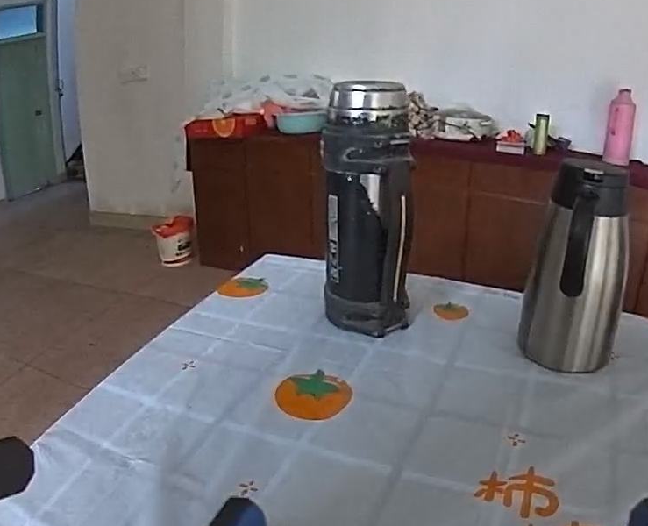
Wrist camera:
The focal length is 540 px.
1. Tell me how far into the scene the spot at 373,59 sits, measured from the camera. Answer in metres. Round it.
About 2.79 metres
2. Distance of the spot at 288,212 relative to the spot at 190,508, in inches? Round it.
About 95 inches
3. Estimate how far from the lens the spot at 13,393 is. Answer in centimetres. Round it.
About 212 centimetres
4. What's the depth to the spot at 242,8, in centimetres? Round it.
About 307 centimetres
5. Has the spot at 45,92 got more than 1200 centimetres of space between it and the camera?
No
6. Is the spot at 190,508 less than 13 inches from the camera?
No
